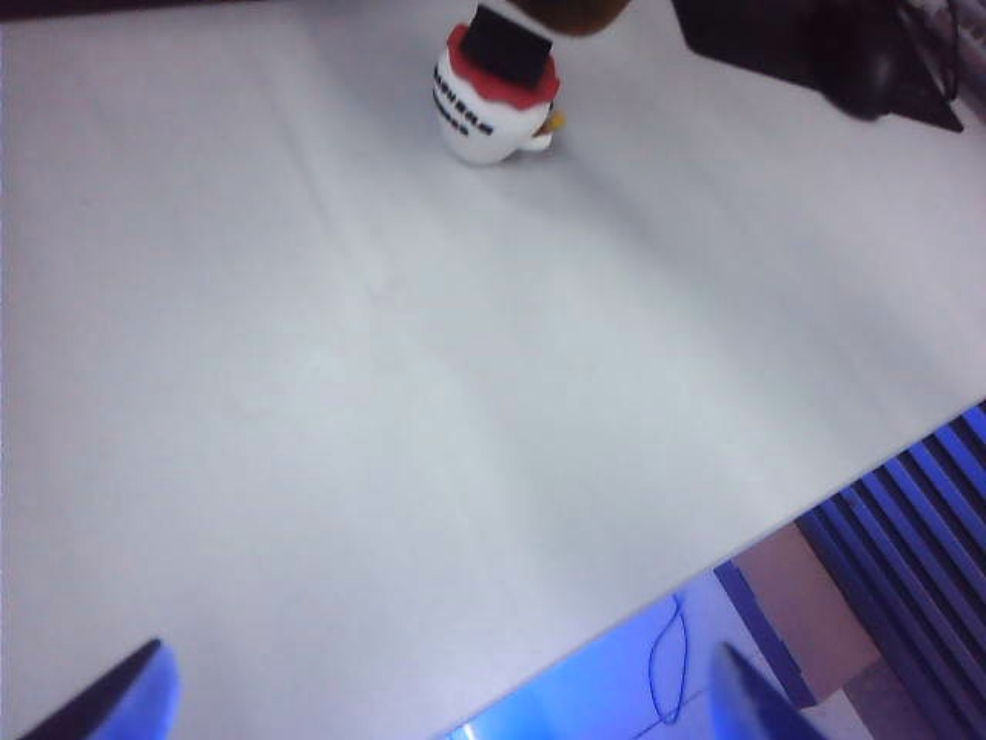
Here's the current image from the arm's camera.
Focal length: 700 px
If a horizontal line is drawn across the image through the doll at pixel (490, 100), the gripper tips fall below it.
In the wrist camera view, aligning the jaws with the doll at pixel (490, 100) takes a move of 0.0 cm right and 3.7 cm up.
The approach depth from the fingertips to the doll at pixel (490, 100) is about 24.4 cm.
